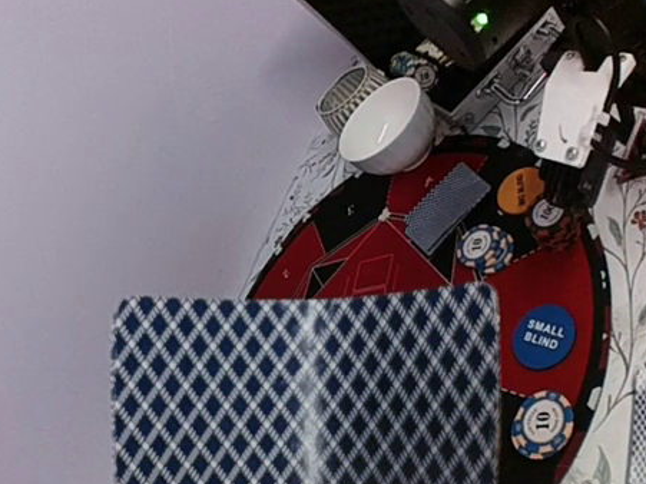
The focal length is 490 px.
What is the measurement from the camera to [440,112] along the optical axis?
19.70 inches

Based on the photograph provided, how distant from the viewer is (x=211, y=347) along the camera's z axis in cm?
6.3

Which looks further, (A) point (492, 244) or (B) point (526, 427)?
(A) point (492, 244)

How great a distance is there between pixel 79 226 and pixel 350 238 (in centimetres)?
33.1

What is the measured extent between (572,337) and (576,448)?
0.076m

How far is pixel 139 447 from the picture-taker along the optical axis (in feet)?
0.196

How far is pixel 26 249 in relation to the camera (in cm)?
50.9

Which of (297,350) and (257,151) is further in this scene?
(257,151)

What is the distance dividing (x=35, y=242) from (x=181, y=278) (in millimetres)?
200

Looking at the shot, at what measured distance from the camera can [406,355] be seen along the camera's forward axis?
0.203 ft

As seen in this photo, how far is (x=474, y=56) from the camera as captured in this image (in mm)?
217

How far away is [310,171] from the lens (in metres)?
0.730

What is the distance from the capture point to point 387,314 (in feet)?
0.208

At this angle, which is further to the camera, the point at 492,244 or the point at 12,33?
the point at 12,33

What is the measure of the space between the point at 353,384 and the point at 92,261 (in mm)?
575

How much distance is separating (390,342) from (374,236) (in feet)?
1.528

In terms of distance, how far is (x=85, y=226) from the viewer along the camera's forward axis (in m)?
0.557

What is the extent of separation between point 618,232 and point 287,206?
489 millimetres

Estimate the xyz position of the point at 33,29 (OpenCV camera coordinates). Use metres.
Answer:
(-0.374, -0.287, 0.523)

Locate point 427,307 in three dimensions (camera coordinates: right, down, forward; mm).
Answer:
(14, 8, 63)

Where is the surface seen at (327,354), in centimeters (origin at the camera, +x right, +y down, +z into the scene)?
(0.1, 1.5, 6.3)

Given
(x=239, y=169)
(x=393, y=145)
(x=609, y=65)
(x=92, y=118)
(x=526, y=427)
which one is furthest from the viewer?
(x=239, y=169)

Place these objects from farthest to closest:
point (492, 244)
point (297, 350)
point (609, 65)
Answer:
1. point (492, 244)
2. point (609, 65)
3. point (297, 350)
